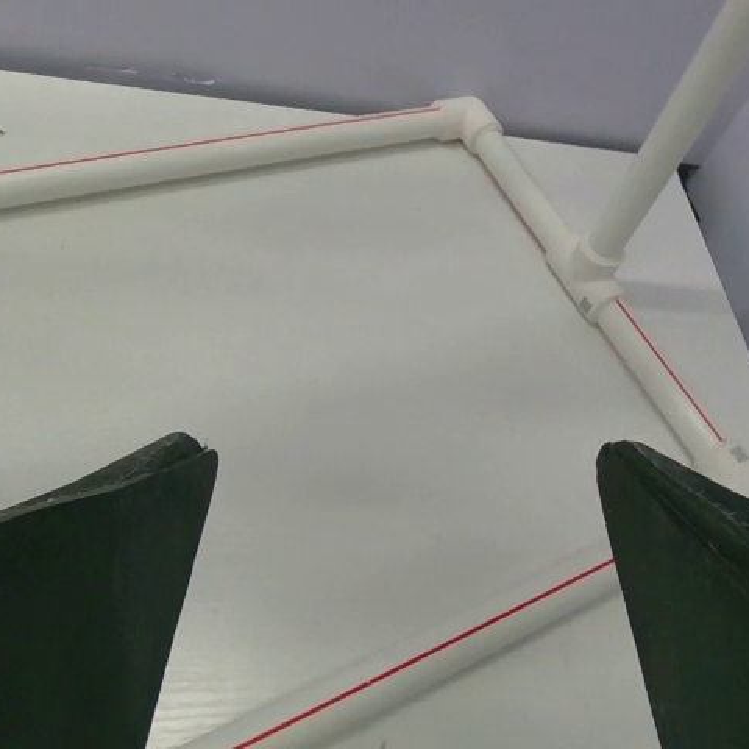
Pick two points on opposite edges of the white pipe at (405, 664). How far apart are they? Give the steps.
Real span ≈ 2.6 cm
Edge pixels: (395, 644), (419, 693)
Span in the image = √((419 − 395)² + (693 − 644)²) = 55 px
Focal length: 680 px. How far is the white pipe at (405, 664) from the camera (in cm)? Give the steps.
Distance from the camera = focal length × real span ÷ span in the image = 680 × 2.6 ÷ 55 = 32.1 cm
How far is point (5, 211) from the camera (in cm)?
44.3
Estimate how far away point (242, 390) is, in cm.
41.3
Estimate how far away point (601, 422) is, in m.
0.458
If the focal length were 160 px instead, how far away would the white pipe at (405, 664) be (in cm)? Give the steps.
Distance from the camera = focal length × real span ÷ span in the image = 160 × 2.6 ÷ 55 = 7.6 cm
